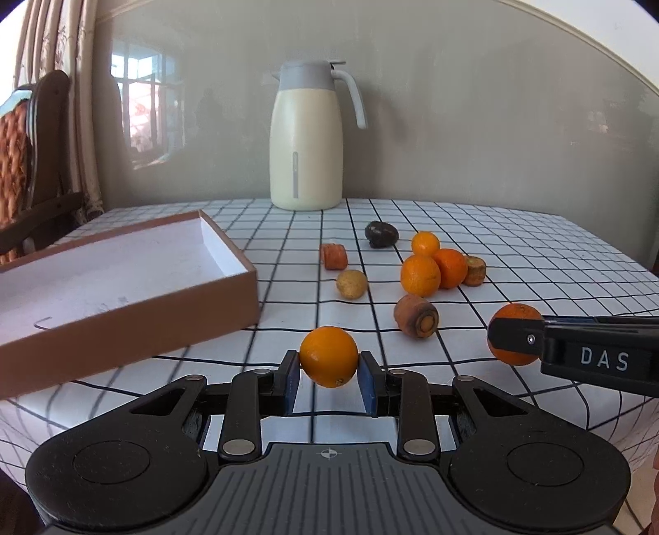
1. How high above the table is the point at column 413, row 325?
0.015 m
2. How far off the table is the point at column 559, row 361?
0.075 m
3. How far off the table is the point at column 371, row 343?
0.000 m
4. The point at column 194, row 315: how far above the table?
0.026 m
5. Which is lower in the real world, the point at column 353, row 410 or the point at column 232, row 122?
The point at column 353, row 410
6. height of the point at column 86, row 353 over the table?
0.021 m
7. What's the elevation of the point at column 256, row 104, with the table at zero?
0.205 m
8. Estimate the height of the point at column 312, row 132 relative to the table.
0.138 m
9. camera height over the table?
0.143 m
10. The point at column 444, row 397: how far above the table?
0.069 m
